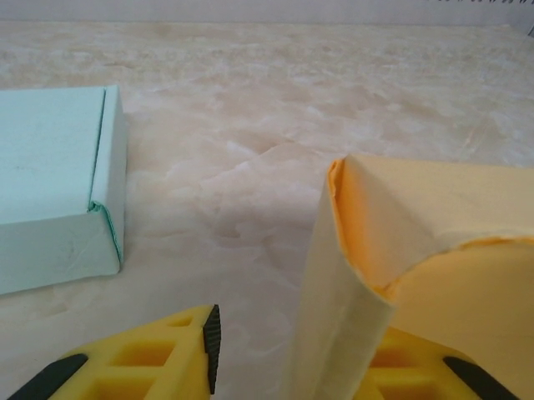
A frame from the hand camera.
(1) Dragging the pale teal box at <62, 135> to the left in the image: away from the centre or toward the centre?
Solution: away from the centre
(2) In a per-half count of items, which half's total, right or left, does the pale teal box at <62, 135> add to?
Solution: left
